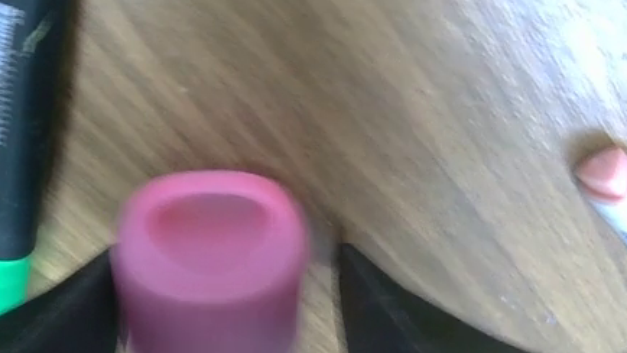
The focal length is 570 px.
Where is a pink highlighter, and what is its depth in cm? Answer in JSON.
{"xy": [210, 255], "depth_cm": 11.6}
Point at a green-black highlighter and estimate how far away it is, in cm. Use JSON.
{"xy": [10, 5], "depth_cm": 10.9}
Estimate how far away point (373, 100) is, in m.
0.126
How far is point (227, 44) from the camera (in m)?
0.122
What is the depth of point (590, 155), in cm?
12.7
